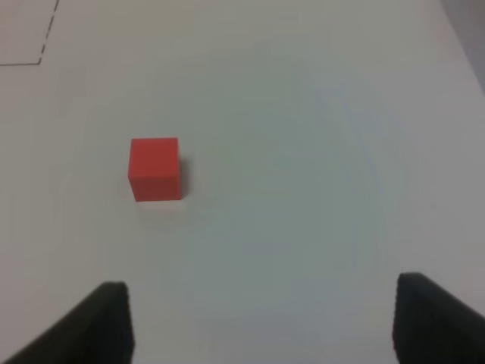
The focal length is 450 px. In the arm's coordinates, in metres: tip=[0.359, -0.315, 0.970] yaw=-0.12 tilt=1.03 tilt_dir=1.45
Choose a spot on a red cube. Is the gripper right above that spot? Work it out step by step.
Red cube: at (155, 169)
Going straight down, the gripper lands: below the image
Gap right in the image: about -0.075 m
Gap up in the image: about 0.191 m
Image right, in the arm's axes = (cos(yaw), sin(yaw)) = (cos(-0.12), sin(-0.12)) = (0.993, -0.120)
Image up, in the arm's axes = (-sin(yaw), cos(yaw)) = (0.120, 0.993)
Move = gap right * image right + gap up * image up = -0.075 * (0.993, -0.120) + 0.191 * (0.120, 0.993) = (-0.052, 0.199) m
Goal = tip + move = (0.359, -0.315) + (-0.052, 0.199) = (0.307, -0.116) m
Distance to move = sqrt((-0.052)^2 + 0.199^2) = 0.206 m
Lined up (within 0.02 m)? 0.206 >= 0.02, so no
